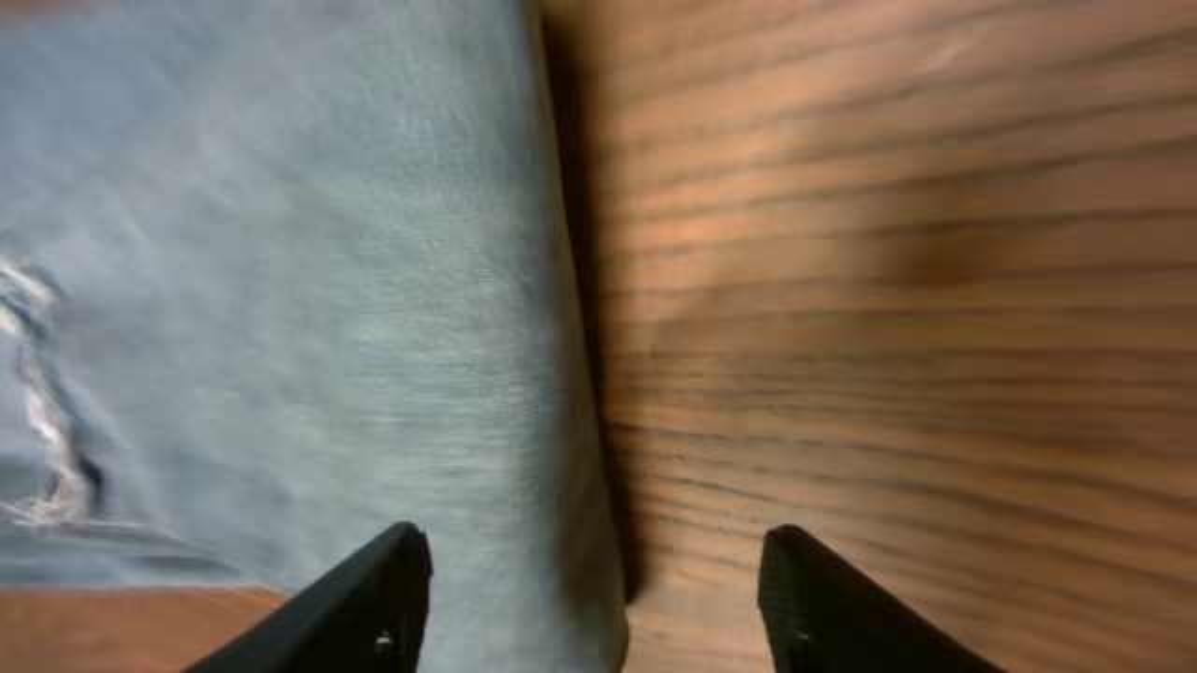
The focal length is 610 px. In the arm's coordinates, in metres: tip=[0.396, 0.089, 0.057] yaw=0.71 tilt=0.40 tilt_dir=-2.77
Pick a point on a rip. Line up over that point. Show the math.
Rip: at (30, 300)
Spot straight below the gripper: (693, 398)
Error right in the image ~ -0.289 m
Error up in the image ~ -0.003 m
Image right, in the arm's axes = (cos(yaw), sin(yaw)) = (cos(0.71), sin(0.71)) = (0.758, 0.652)
Image up, in the arm's axes = (-sin(yaw), cos(yaw)) = (-0.652, 0.758)
Move = error right * image right + error up * image up = -0.289 * (0.758, 0.652) + (-0.003) * (-0.652, 0.758) = (-0.217, -0.191) m
Target = tip + move = (0.396, 0.089) + (-0.217, -0.191) = (0.179, -0.102) m
Length of the move = sqrt((-0.217)**2 + (-0.191)**2) = 0.289 m
Lined up before moving (within 0.02 m)? 0.289 >= 0.02, so no
